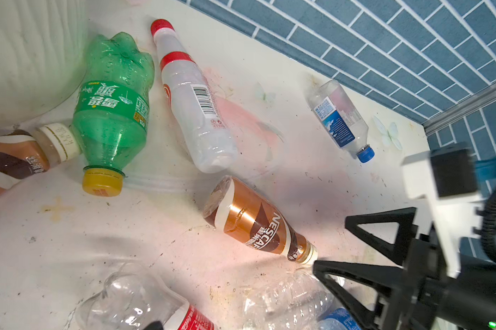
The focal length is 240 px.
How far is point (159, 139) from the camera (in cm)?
29.7
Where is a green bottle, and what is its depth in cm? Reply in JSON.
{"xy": [111, 109], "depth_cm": 21.9}
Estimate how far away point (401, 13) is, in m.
0.45
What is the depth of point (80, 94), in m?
0.22
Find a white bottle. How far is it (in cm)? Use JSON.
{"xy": [210, 143], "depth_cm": 27.2}
